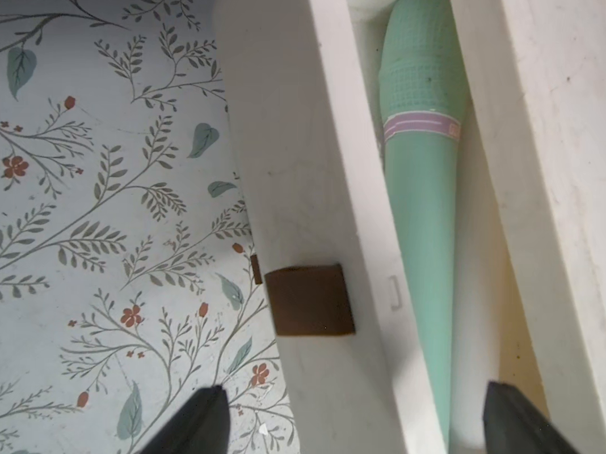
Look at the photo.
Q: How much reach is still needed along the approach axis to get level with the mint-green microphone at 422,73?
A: 9.4 cm
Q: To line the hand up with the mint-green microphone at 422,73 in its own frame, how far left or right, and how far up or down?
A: 2.8 cm to the right and 5.8 cm up
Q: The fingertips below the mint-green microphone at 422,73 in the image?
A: yes
